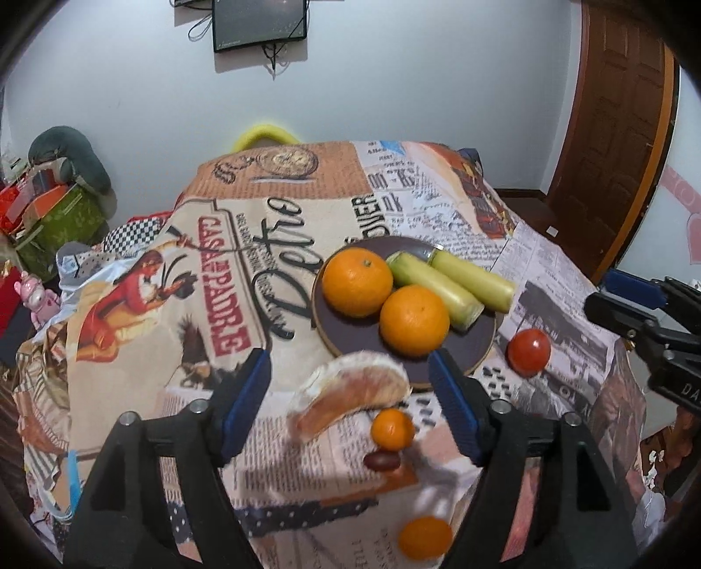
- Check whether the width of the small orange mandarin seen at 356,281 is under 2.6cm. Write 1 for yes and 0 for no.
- 0
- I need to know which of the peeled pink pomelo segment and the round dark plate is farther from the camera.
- The round dark plate.
